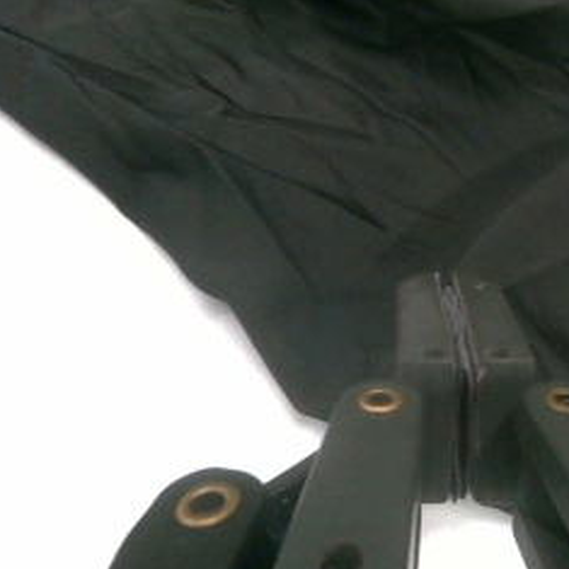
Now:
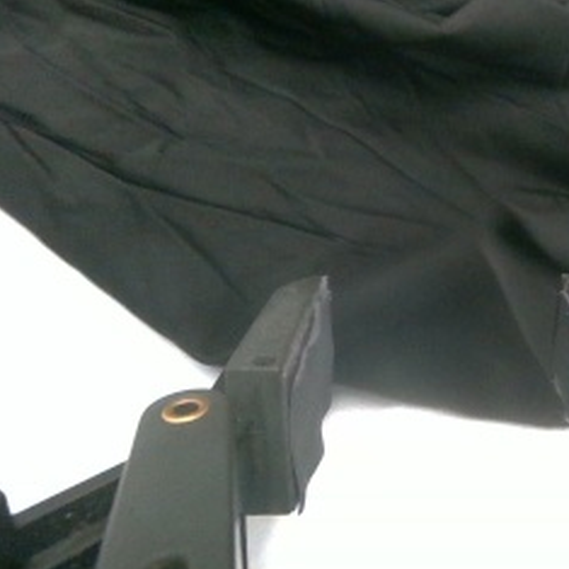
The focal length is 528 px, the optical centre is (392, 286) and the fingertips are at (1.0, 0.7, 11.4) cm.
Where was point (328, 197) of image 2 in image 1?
[383, 184]
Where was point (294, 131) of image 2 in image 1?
[352, 115]
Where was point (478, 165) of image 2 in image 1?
[529, 169]
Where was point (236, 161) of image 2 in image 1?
[296, 134]
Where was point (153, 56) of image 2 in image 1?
[217, 31]
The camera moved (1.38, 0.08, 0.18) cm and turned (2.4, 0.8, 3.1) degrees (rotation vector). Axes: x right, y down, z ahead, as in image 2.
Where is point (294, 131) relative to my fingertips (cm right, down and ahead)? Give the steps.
Match in image 1: (352, 115)
Lens distortion: small
Corrected for the turn = (352, 115) rotated by (-2.4, -0.8, -3.1) degrees = (337, 141)
Shift in x = 337 - 294 = 43 px
Pixels from centre = 337 - 392 = -55 px
Depth = (focal length * move right - pixels from centre * move ahead) / shift = (528 * 1.38 - (-55) * 0.18) / 43 = (728.64 - (-9.9)) / 43 = 738.54 / 43 = 17.2 cm
Right of the camera = (x - centre x) * depth / focal length = (294 - 392) * 17.2 / 528 = -3.2 cm
Down from the camera = (y - centre y) * depth / focal length = (131 - 286) * 17.2 / 528 = -5.0 cm
From the fingertips = (right, down, depth) - fingertips = (-3.2, -5.0, 17.2) - (1.0, 0.7, 11.4) = (-4.2, -5.7, 5.8) cm
Between the fingers? no
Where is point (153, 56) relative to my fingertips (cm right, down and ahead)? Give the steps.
Match in image 1: (217, 31)
Lens distortion: small
Corrected for the turn = (217, 31) rotated by (-2.4, -0.8, -3.1) degrees = (199, 66)
Shift in x = 199 - 153 = 46 px
Pixels from centre = 199 - 392 = -193 px
Depth = (focal length * move right - pixels from centre * move ahead) / shift = (528 * 1.38 - (-193) * 0.18) / 46 = (728.64 - (-34.74)) / 46 = 763.38 / 46 = 16.6 cm
Right of the camera = (x - centre x) * depth / focal length = (153 - 392) * 16.6 / 528 = -7.5 cm
Down from the camera = (y - centre y) * depth / focal length = (56 - 286) * 16.6 / 528 = -7.2 cm
From the fingertips = (right, down, depth) - fingertips = (-7.5, -7.2, 16.6) - (1.0, 0.7, 11.4) = (-8.5, -7.9, 5.2) cm
Between the fingers? no
